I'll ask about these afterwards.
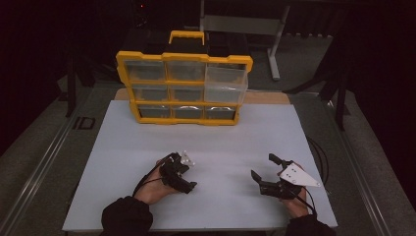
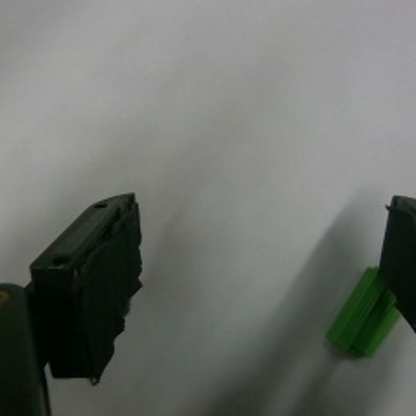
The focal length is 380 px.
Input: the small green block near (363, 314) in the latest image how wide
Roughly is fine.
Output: Roughly 14 millimetres
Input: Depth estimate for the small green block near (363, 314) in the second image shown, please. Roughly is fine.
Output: Roughly 105 millimetres
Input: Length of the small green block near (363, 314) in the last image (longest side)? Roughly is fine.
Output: Roughly 22 millimetres
